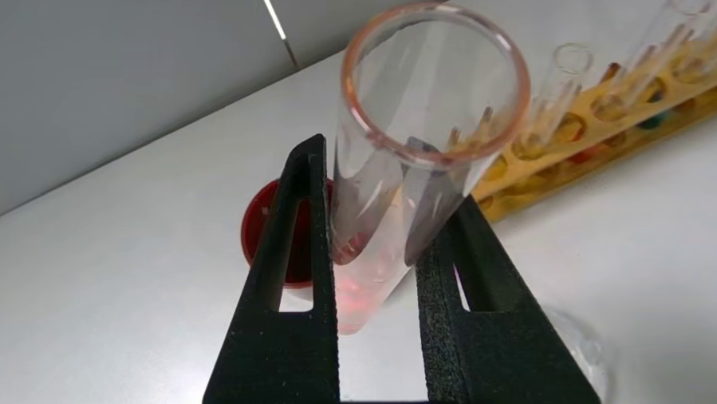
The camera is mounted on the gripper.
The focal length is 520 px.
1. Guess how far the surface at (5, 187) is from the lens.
47.9 cm.
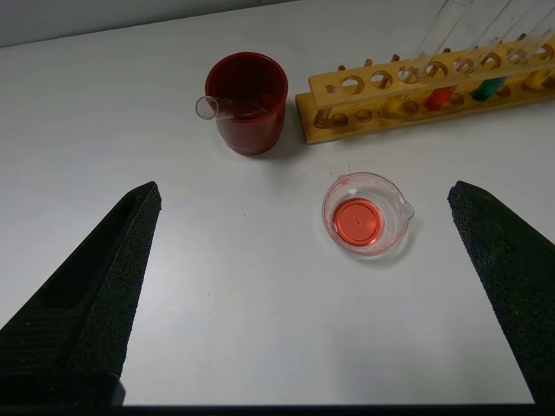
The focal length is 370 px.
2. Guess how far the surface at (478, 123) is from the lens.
45.9 cm.
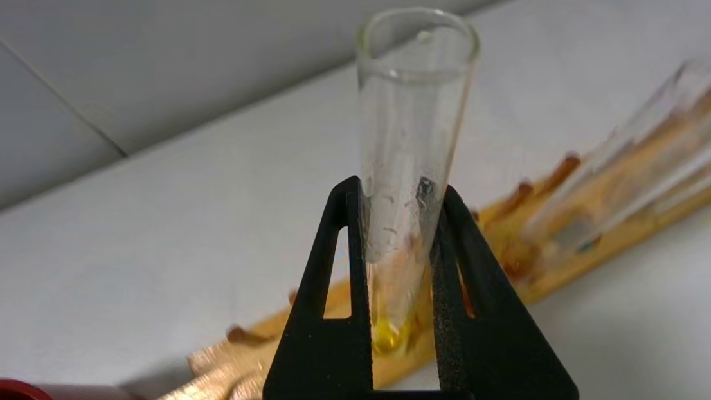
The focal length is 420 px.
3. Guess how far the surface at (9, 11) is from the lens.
20.0 cm.
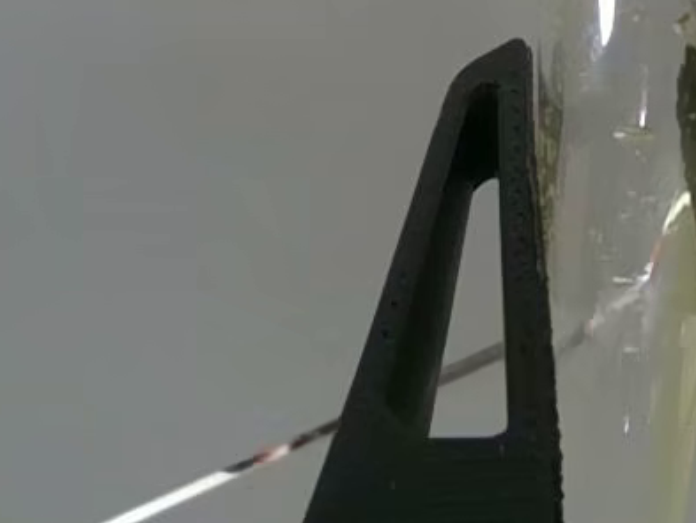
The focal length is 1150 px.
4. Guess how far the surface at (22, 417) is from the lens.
37.9 cm.
